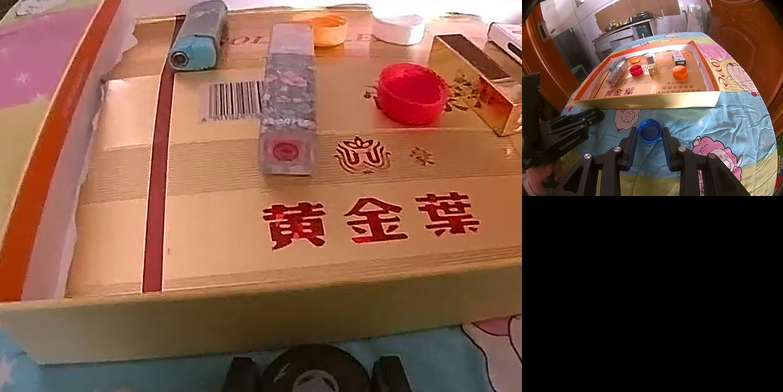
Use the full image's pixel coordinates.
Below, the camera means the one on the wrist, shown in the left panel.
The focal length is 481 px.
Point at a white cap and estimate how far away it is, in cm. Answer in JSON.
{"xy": [398, 27], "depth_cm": 24.1}
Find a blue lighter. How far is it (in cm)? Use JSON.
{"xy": [198, 42], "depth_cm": 20.2}
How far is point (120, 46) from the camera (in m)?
0.230
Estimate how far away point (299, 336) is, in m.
0.128
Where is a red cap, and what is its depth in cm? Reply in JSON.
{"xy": [411, 94], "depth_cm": 19.9}
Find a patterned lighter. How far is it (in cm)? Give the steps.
Location: (290, 100)
Endpoints: (262, 99), (316, 99)
Size in the image = 316 - 262 = 54 px
True size ~ 1.9 cm
Depth = focal length * true size / size in the image = 481 * 1.9 / 54 = 16.9 cm
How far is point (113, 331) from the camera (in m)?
0.111
